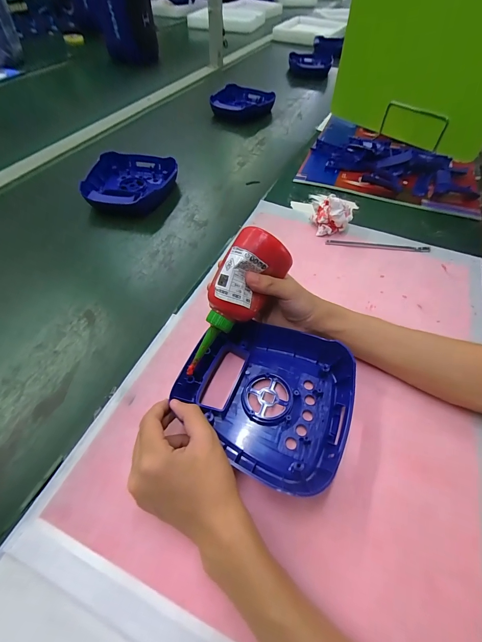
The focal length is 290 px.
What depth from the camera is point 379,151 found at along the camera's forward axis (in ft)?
2.17

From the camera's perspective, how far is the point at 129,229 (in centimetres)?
54.9

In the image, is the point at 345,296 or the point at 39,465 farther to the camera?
the point at 345,296

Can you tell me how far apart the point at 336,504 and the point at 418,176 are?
26.98 inches

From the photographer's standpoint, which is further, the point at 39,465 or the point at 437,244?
the point at 437,244

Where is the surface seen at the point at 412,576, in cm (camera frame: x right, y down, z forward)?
(14.5, 21.6, 24.5)

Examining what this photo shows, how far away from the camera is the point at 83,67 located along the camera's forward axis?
152.4 centimetres

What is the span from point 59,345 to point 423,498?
45.4 centimetres

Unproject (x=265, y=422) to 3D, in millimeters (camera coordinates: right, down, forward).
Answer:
(27, 110, 314)

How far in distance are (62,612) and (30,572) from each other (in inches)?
1.66

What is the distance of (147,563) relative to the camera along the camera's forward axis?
247 millimetres

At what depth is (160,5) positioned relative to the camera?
136.8 centimetres

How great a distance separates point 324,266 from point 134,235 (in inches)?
13.35

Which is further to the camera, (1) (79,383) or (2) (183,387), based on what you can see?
(1) (79,383)

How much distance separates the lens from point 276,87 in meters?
1.05

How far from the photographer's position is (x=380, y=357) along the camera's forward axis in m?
0.34

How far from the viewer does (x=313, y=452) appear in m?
0.30

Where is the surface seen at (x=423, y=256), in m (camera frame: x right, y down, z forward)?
(0.313, -0.111, 0.498)

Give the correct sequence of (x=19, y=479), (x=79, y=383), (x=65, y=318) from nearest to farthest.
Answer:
1. (x=19, y=479)
2. (x=79, y=383)
3. (x=65, y=318)

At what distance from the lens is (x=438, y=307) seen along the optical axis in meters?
0.43

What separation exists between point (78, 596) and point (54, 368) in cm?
23.6

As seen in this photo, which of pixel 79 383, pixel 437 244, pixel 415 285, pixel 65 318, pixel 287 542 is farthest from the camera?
pixel 437 244

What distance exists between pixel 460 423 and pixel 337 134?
740mm
